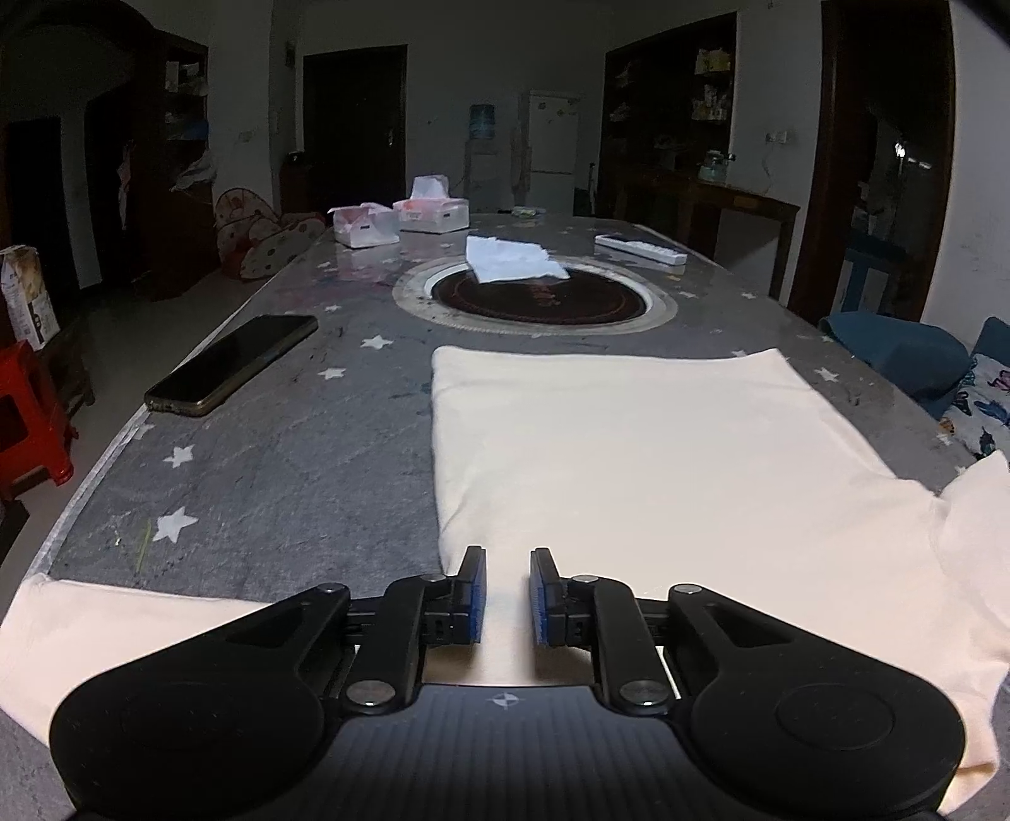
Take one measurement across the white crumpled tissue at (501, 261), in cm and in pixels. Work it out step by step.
Real size ≈ 13.1 cm
Opposite edges: (464, 258), (564, 266)
Apparent size = √((564 - 464)² + (266 - 258)²) = 100 px
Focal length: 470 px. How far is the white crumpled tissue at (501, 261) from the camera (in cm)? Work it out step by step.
Distance from the camera = focal length · real size / apparent size = 470 · 13.1 / 100 = 61.6 cm
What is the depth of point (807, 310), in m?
2.150
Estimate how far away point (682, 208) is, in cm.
192.7
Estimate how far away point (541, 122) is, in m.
3.651
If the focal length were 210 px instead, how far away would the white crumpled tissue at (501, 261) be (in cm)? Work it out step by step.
Distance from the camera = focal length · real size / apparent size = 210 · 13.1 / 100 = 27.5 cm
